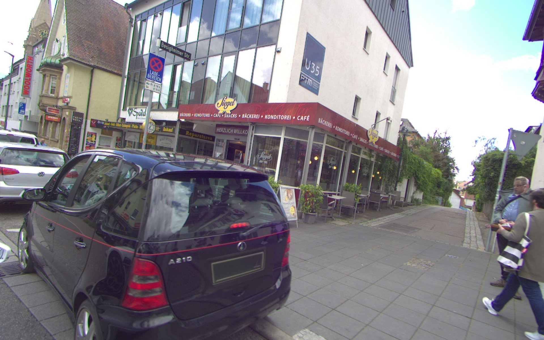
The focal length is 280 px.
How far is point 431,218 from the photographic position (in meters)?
13.7

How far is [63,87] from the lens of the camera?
21659mm

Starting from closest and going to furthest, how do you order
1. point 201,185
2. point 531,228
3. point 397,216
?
point 201,185, point 531,228, point 397,216

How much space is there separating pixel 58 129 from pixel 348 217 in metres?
24.6

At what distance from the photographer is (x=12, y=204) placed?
18.6ft

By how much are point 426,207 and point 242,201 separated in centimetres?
2027

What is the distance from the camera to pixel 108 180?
273cm

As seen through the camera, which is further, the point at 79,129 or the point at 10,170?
the point at 79,129

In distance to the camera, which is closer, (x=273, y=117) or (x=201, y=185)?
(x=201, y=185)

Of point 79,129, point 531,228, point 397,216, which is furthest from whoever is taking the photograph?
point 79,129

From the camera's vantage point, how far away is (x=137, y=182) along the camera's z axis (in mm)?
2603

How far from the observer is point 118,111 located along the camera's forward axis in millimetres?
20339

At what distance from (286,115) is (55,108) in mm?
21706

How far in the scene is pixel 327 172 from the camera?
21.5m

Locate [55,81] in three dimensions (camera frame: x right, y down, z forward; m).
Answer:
(-17.26, -7.37, 22.22)

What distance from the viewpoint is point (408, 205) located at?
56.5 feet

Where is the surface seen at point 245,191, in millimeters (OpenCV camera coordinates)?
(-238, 113, 2370)

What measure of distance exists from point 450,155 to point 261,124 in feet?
137

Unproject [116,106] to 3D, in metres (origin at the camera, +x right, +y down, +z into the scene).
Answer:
(-12.55, -5.52, 22.45)

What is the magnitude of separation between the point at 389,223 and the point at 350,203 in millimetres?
1675

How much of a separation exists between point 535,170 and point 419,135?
4159cm

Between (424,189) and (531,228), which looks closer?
(531,228)

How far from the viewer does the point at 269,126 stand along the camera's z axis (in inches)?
409
